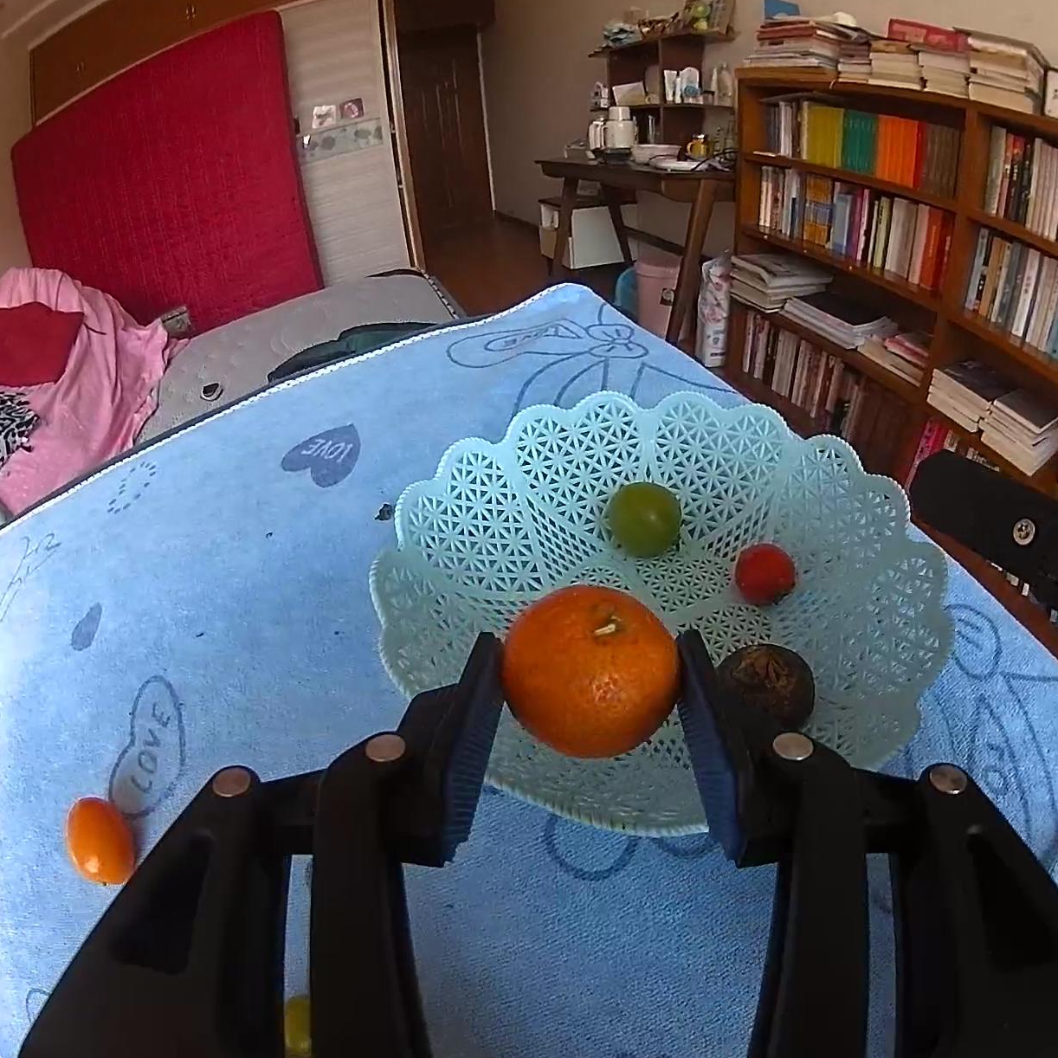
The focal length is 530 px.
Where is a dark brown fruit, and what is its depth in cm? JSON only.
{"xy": [769, 674], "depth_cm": 17.0}
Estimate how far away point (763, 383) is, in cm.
179.3
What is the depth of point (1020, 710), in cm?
17.3
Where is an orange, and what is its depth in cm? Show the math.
Location: (591, 667)
Edge pixels: (502, 671), (677, 671)
Size in the image = 677 - 502 = 175 px
Actual size ≈ 3.5 cm
Depth = focal length * actual size / size in the image = 530 * 3.5 / 175 = 10.6 cm
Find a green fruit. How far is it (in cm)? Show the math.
Location: (644, 511)
Edge pixels: (635, 482), (653, 555)
Size in the image = sqrt((653 - 635)^2 + (555 - 482)^2) = 75 px
Actual size ≈ 3.4 cm
Depth = focal length * actual size / size in the image = 530 * 3.4 / 75 = 24.0 cm
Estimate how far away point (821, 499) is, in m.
0.24
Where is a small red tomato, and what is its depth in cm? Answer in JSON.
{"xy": [764, 573], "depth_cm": 22.1}
